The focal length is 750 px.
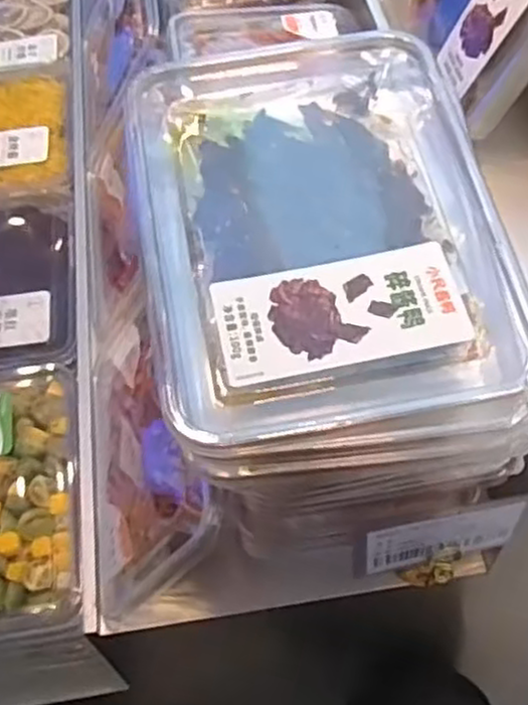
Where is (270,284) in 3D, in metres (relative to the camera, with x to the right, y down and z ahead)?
(0.003, -0.028, 0.316)

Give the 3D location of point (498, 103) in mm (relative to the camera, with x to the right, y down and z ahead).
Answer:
(145, -154, 465)

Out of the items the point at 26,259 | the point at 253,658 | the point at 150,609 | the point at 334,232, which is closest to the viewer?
the point at 334,232

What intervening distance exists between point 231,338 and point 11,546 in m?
0.306

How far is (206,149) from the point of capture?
365mm

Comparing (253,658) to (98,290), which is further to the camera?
(253,658)

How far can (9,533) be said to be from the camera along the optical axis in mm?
526

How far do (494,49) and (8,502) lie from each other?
44.8 cm

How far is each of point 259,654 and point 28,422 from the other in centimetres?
70.2

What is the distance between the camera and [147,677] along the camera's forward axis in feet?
3.496

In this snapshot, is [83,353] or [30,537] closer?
[30,537]

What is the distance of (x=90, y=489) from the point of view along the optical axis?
518 mm

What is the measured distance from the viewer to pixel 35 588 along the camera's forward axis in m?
0.503

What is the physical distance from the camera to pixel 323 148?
367 mm

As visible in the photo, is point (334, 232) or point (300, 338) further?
point (334, 232)

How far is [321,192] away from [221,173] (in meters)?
0.049

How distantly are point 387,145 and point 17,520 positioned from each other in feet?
1.201

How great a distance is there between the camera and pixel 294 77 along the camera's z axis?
38.8 cm

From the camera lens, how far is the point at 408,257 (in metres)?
0.319

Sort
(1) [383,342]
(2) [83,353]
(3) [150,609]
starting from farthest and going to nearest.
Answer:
(2) [83,353] → (3) [150,609] → (1) [383,342]

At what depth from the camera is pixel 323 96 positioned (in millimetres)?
382

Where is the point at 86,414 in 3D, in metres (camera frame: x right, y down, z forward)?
(-0.133, 0.047, 0.561)

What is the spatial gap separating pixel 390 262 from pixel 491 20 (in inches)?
9.54
